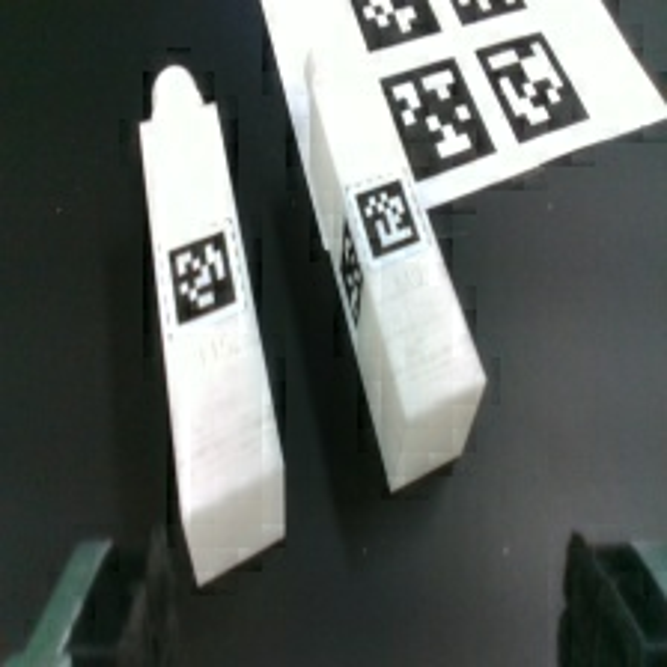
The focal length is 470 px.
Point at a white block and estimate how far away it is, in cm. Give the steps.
Location: (224, 421)
Edge pixels: (161, 328), (253, 318)
Apparent span = sqrt((253 - 161)^2 + (328 - 318)^2) = 93 px
Physical span ≈ 3.0 cm
Depth = focal length * physical span / apparent span = 470 * 3.0 / 93 = 15.2 cm
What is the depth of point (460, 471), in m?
0.180
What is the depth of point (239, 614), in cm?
15.7
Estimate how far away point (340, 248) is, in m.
0.196
